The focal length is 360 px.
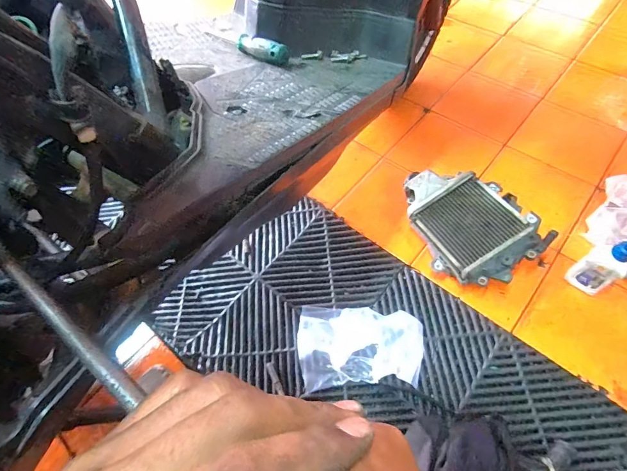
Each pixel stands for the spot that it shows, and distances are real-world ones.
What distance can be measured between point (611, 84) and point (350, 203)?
77.2 cm

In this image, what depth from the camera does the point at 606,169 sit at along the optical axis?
79.2 centimetres

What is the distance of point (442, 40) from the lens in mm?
1080

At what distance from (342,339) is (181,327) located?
0.289 m

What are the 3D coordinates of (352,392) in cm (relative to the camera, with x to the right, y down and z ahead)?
(6.4, 25.6, 58.2)

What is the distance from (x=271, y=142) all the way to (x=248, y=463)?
0.270 m

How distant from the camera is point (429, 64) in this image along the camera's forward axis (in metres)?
1.008

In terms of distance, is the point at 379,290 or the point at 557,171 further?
the point at 557,171

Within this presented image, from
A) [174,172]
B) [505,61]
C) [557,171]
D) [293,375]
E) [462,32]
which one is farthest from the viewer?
[462,32]

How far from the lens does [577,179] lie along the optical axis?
2.607 feet

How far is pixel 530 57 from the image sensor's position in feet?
3.304

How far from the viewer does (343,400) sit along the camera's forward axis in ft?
1.887

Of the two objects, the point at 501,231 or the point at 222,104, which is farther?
the point at 501,231

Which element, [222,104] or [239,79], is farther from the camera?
[239,79]

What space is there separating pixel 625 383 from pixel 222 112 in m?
0.711

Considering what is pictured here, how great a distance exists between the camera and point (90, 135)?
0.699 ft

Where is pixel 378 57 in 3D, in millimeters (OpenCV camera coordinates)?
(94, -259, 521)

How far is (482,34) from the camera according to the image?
108.4cm

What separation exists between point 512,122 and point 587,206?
0.254 metres

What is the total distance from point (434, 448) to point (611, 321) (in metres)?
0.384

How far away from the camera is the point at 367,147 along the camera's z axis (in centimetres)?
85.5

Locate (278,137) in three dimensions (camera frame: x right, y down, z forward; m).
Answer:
(-0.032, -0.089, 0.327)

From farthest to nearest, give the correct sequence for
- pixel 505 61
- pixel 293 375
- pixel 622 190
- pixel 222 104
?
1. pixel 505 61
2. pixel 622 190
3. pixel 293 375
4. pixel 222 104
